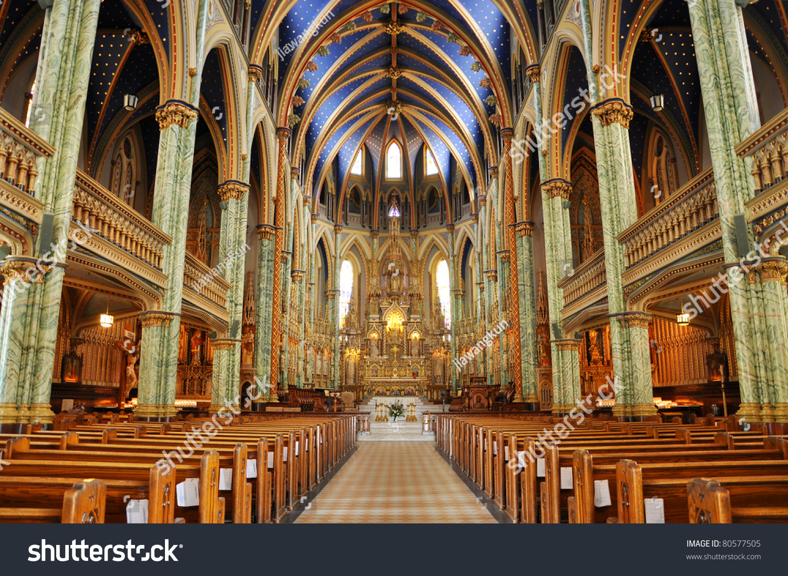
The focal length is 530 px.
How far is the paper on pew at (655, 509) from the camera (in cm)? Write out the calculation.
Endpoints: (654, 496), (654, 523)
Physical span ≈ 15.3 cm
Span in pixels = 523 − 496 = 27 px
Distance from the camera = focal length × physical span / span in pixels = 530 × 15.3 / 27 = 300.3 cm
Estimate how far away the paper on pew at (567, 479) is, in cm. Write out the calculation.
Endpoints: (566, 467), (566, 489)
Physical span ≈ 19.1 cm
Span in pixels = 489 − 467 = 22 px
Distance from the camera = focal length × physical span / span in pixels = 530 × 19.1 / 22 = 460.1 cm
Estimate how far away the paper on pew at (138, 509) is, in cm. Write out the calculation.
Endpoints: (137, 499), (137, 523)
Physical span ≈ 13.6 cm
Span in pixels = 523 − 499 = 24 px
Distance from the camera = focal length × physical span / span in pixels = 530 × 13.6 / 24 = 300.3 cm
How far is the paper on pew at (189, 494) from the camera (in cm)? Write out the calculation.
Endpoints: (187, 478), (187, 506)
Physical span ≈ 18.7 cm
Span in pixels = 506 − 478 = 28 px
Distance from the camera = focal length × physical span / span in pixels = 530 × 18.7 / 28 = 354.0 cm
